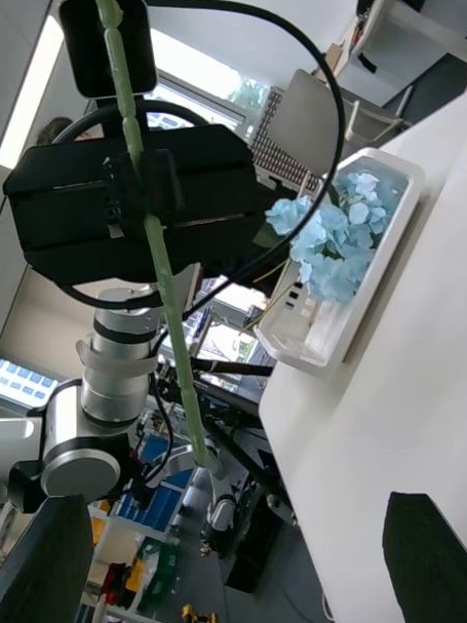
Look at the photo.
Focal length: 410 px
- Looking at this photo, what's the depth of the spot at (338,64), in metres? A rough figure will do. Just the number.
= 2.61
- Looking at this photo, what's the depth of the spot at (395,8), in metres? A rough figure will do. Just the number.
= 2.19
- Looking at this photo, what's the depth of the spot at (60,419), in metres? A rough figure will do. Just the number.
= 0.44
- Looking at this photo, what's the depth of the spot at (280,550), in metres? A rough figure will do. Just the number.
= 2.22
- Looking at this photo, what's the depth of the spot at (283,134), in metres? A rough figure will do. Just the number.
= 1.98
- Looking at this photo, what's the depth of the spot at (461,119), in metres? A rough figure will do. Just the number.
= 0.63
